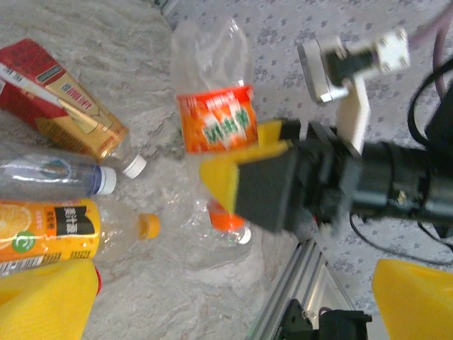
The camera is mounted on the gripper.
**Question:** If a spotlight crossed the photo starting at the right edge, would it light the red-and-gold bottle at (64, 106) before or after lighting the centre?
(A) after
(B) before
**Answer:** (A)

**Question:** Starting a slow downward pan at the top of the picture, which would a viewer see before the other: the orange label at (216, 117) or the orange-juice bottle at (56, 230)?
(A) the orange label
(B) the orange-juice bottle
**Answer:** (A)

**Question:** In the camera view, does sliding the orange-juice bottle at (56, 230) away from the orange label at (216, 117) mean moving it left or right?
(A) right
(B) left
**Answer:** (B)

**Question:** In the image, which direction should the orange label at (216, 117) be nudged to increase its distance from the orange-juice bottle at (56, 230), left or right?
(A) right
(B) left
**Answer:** (A)

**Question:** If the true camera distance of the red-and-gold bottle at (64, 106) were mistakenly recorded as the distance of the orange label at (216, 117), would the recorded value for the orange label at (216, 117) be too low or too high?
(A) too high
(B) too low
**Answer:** (A)

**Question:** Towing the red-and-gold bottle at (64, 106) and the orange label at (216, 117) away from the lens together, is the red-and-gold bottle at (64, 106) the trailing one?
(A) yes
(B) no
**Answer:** (B)

